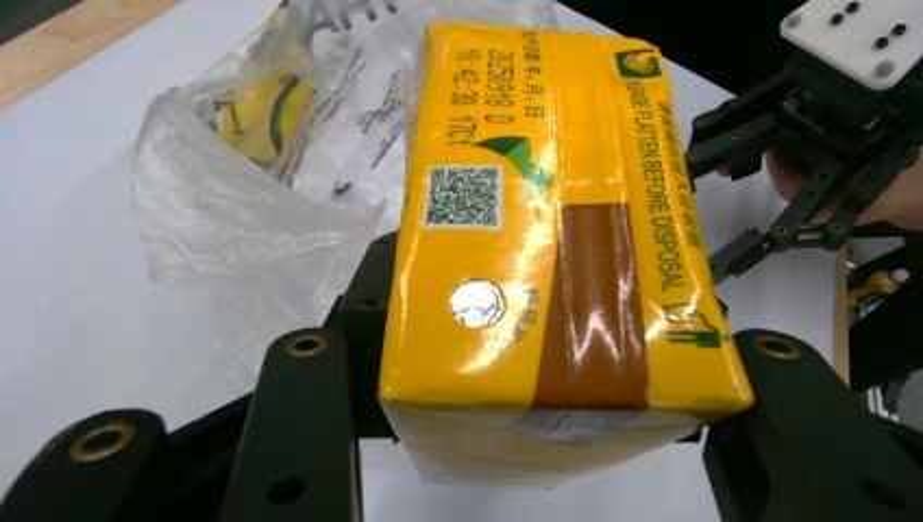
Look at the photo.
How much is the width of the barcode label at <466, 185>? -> Maybe 1.1 centimeters.
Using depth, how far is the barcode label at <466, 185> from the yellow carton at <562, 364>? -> Estimated: 3.1 centimeters.
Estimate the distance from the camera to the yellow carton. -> Around 6.3 centimeters.
